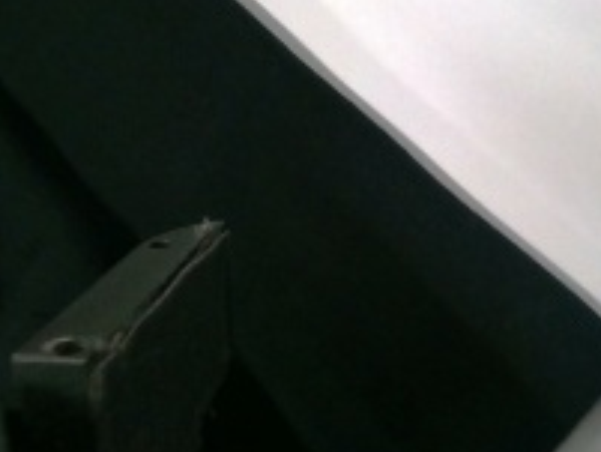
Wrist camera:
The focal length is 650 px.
deeper object, pixel (312, 7) vs pixel (467, 211): pixel (312, 7)
the cloth at pixel (82, 76) depth (from camera) (m): 0.188
lens-to-pixel (408, 97) distance (m): 0.147
pixel (34, 438) range from camera (m): 0.066
measured depth of pixel (124, 405) (m): 0.069
pixel (261, 121) depth estimate (m): 0.157
pixel (171, 190) depth (m): 0.160
